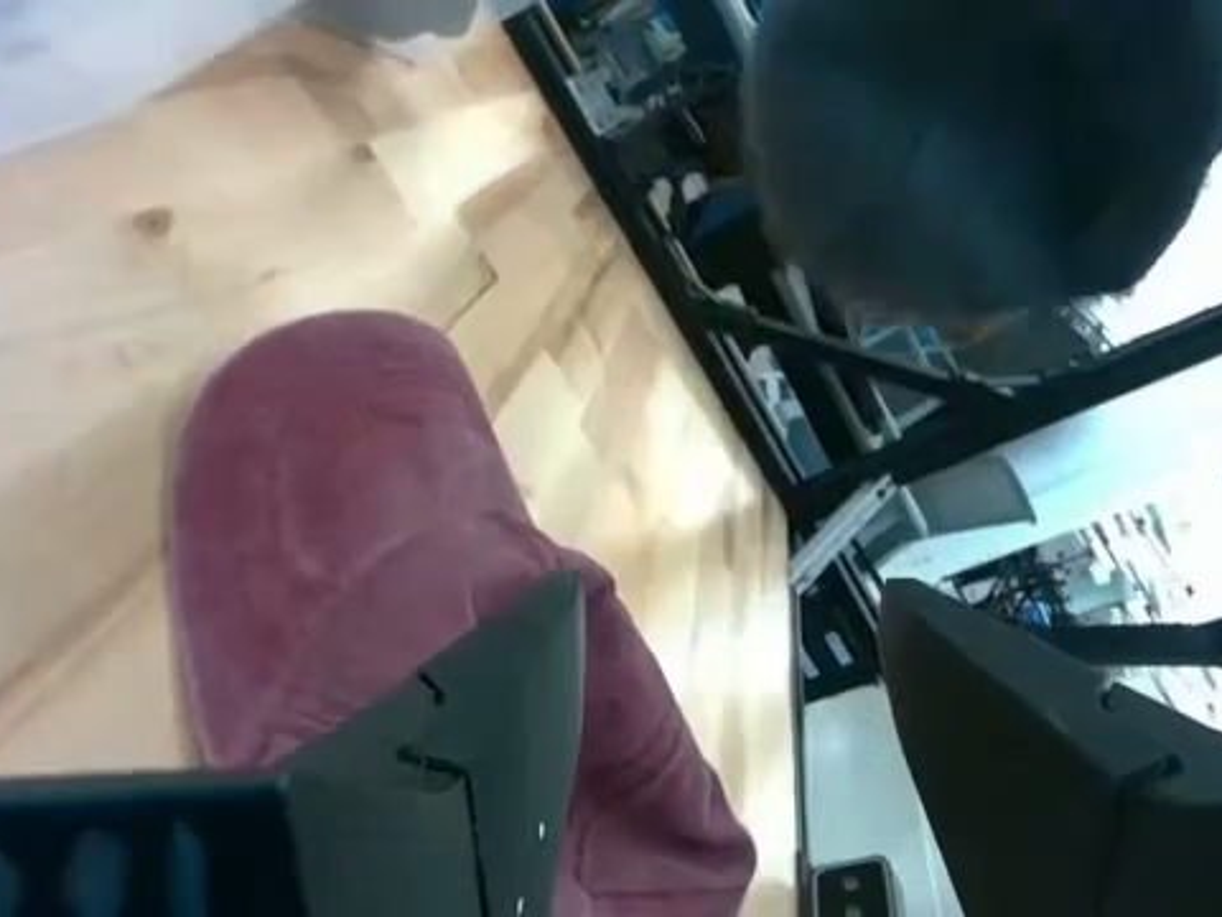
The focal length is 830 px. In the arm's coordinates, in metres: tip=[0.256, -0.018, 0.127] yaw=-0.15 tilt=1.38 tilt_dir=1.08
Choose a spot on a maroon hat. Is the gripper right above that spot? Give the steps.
Maroon hat: pixel (357, 561)
Spot straight below the gripper: (52, 856)
Gap right in the picture ≈ 0.032 m
Gap up in the picture ≈ 0.095 m
Picture right, in the arm's axes = (cos(yaw), sin(yaw)) = (cos(-0.15), sin(-0.15)) = (0.989, -0.149)
Picture up, in the arm's axes = (-sin(yaw), cos(yaw)) = (0.149, 0.989)
Move = gap right * picture right + gap up * picture up = 0.032 * (0.989, -0.149) + 0.095 * (0.149, 0.989) = (0.046, 0.089) m
Target = tip + move = (0.256, -0.018) + (0.046, 0.089) = (0.302, 0.071) m
Length of the move = sqrt(0.046^2 + 0.089^2) = 0.100 m
Lined up (within 0.02 m)? 0.100 >= 0.02, so no
